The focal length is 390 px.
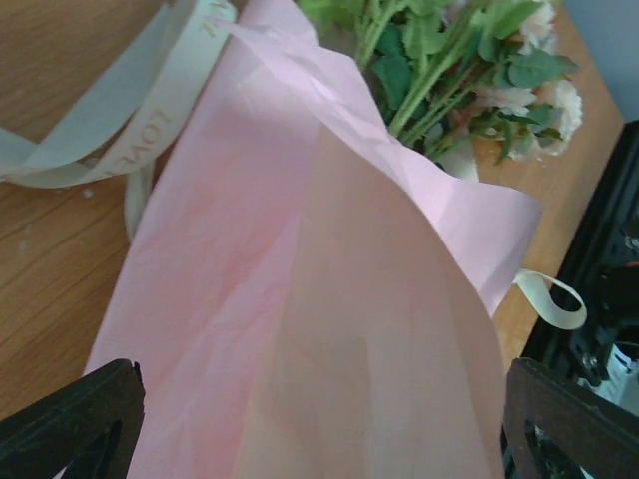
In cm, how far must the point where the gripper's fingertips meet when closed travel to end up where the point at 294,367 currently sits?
13.0

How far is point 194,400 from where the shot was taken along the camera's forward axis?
0.671ft

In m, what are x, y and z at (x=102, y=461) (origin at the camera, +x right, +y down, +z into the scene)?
(-0.044, 0.046, 0.080)

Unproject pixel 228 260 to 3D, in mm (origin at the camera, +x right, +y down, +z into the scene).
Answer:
(-50, 11, 221)

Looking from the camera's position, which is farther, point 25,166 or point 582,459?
point 25,166

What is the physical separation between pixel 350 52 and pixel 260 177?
13.9cm

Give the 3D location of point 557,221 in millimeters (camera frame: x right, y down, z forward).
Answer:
(263, -21, 421)

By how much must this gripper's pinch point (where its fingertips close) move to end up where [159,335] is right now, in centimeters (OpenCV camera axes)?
(-8.3, 1.4, 10.6)

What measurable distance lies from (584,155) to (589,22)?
0.664 feet

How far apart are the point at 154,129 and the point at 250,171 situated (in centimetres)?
5.6

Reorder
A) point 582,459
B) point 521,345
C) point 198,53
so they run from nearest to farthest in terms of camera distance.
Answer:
point 582,459 → point 198,53 → point 521,345

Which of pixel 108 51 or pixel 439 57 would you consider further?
pixel 439 57

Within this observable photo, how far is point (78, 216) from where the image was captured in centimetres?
19.5

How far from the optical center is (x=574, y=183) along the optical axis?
0.45 meters

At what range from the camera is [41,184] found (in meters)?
0.19

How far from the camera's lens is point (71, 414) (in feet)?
0.22

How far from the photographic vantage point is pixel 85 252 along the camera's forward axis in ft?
0.64

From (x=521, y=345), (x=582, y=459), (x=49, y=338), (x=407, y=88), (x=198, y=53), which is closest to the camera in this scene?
(x=582, y=459)

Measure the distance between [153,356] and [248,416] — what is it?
2.37 inches

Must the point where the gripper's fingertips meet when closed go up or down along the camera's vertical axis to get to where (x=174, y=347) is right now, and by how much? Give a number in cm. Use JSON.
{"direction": "down", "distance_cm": 2.1}

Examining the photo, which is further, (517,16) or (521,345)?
(521,345)

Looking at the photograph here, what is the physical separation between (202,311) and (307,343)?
0.200 ft

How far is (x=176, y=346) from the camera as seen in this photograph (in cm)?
20.4

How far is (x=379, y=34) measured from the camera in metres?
0.26

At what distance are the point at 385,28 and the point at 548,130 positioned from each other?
186 millimetres

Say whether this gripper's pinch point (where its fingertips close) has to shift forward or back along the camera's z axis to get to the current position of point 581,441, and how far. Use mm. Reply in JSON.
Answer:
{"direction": "back", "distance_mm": 30}

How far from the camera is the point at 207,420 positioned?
205 millimetres
